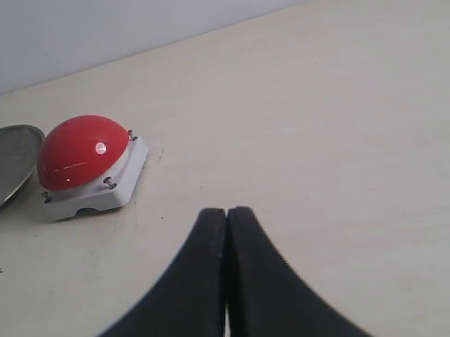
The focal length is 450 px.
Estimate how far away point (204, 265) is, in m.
0.086
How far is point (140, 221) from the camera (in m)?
0.406
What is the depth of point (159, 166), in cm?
46.3
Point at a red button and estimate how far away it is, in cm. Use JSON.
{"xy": [86, 144], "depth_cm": 42.2}
